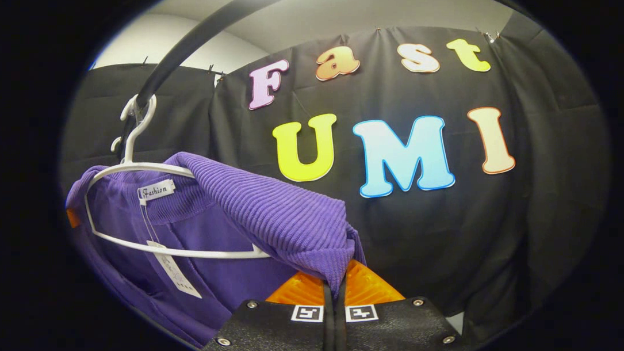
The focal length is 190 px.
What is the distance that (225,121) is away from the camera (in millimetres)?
1008

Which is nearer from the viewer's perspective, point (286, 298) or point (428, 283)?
point (286, 298)

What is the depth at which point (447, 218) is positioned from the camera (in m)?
0.52

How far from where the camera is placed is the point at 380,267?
58.9 centimetres

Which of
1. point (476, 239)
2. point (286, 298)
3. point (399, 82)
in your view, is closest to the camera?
point (286, 298)

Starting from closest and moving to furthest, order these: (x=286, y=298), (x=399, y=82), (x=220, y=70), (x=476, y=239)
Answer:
(x=286, y=298) → (x=476, y=239) → (x=399, y=82) → (x=220, y=70)

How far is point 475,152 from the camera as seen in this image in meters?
0.47

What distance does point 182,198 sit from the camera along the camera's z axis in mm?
149

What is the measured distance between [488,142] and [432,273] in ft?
2.06

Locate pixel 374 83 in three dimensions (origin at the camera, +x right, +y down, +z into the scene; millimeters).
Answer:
(260, -458, 679)

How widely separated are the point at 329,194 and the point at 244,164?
20.14 inches

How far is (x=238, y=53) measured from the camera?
1.68 m

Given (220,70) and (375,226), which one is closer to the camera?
(375,226)

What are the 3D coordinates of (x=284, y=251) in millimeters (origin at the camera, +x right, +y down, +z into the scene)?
(-17, 52, 102)

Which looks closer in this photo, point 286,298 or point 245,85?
point 286,298

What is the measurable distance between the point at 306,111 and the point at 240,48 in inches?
77.63

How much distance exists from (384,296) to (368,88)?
2.700 feet

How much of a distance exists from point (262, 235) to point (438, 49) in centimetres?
105.3

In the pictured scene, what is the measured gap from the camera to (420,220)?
557 millimetres

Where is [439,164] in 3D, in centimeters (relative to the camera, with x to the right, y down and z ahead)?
(45.2, -4.4, 54.0)

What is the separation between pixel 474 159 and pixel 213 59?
89.24 inches

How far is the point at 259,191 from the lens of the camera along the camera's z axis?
11.8 centimetres

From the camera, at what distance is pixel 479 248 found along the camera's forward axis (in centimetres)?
45.4
